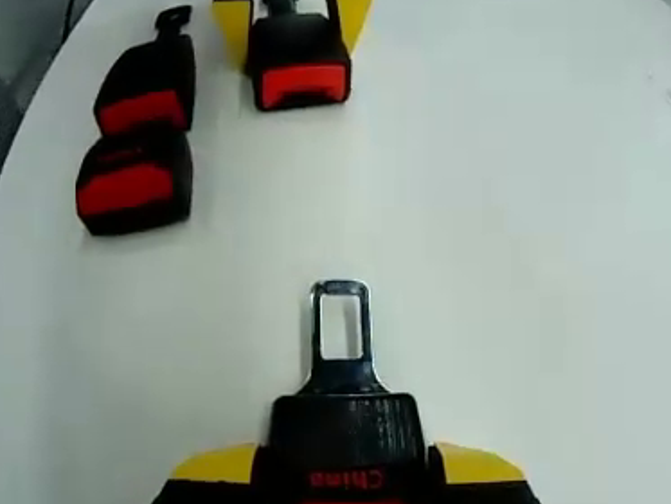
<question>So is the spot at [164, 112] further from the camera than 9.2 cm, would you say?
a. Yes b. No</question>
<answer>a</answer>
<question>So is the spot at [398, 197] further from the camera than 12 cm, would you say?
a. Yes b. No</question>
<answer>a</answer>
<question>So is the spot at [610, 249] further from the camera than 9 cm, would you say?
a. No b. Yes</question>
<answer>b</answer>
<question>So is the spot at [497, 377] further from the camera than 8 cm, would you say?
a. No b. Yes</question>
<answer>b</answer>
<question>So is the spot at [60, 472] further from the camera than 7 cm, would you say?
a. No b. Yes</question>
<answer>b</answer>
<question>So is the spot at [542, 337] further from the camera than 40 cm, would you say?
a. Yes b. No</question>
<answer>b</answer>
